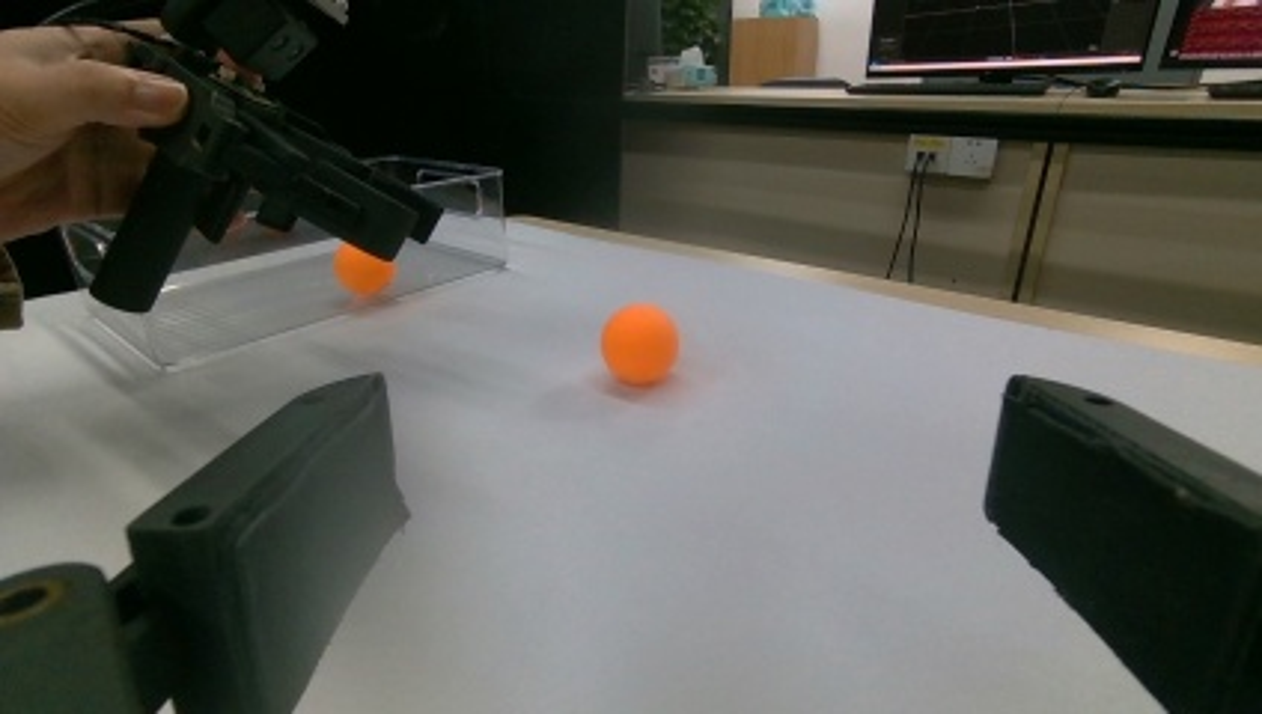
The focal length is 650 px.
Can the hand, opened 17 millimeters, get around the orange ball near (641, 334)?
no
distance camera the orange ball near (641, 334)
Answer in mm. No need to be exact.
313 millimeters
